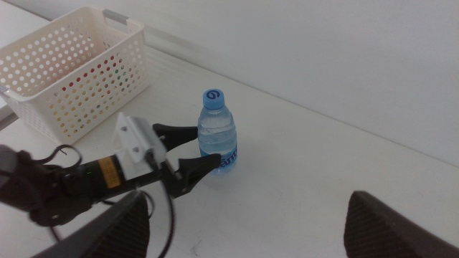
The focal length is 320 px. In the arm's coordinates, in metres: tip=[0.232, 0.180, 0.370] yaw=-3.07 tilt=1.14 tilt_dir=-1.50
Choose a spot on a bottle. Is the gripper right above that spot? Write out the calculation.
Bottle: pixel (217, 132)
Where the gripper would land: below the image
Offset right in the image ≈ -0.029 m
Offset up in the image ≈ 0.287 m
Image right, in the arm's axes = (cos(yaw), sin(yaw)) = (cos(-3.07), sin(-3.07)) = (-0.997, -0.072)
Image up, in the arm's axes = (-sin(yaw), cos(yaw)) = (0.072, -0.997)
Move = offset right × image right + offset up × image up = -0.029 × (-0.997, -0.072) + 0.287 × (0.072, -0.997) = (0.050, -0.284) m
Goal = tip + move = (0.232, 0.180) + (0.050, -0.284) = (0.282, -0.104) m
Distance to move = √(0.050² + (-0.284)²) = 0.288 m
Lined up (within 0.02 m)? 0.288 ≥ 0.02, so no
